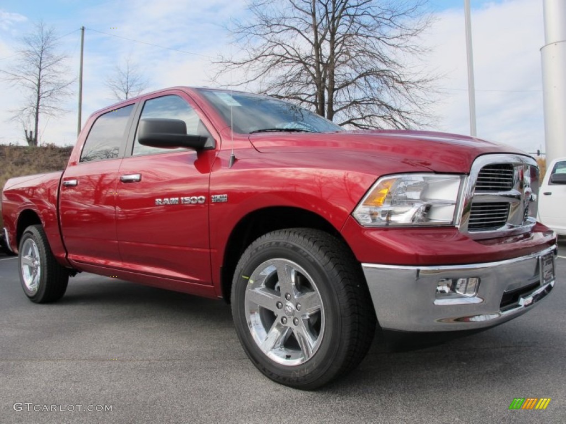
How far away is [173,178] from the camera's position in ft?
10.7

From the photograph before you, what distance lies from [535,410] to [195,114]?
8.76 ft

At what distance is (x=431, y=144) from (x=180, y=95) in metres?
1.97

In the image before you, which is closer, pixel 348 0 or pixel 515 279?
pixel 515 279

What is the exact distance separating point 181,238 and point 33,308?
2.35 metres

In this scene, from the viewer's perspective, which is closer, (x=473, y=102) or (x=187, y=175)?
(x=187, y=175)

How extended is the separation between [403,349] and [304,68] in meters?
15.5

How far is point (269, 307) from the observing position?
2664mm

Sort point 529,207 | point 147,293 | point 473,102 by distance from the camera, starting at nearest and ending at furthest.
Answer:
point 529,207, point 147,293, point 473,102

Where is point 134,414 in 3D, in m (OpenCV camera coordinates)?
(-0.72, 0.97, 2.34)

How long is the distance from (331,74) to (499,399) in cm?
1521

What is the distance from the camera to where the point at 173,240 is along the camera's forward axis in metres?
3.27

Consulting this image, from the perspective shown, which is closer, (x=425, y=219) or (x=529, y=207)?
(x=425, y=219)

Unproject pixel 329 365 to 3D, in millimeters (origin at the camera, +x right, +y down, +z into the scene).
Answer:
(225, 750, 2373)

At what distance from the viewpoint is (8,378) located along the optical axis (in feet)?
9.28

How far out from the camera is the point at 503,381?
262 centimetres

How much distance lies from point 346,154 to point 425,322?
91cm

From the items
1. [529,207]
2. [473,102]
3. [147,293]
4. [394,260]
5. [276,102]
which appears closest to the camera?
[394,260]

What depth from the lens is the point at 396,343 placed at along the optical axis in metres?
2.31

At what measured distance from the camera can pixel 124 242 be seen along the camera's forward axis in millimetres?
3701

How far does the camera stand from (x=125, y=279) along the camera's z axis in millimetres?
3945

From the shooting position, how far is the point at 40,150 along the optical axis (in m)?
25.6

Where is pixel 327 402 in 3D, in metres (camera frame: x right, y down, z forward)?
(0.22, 0.94, 2.40)
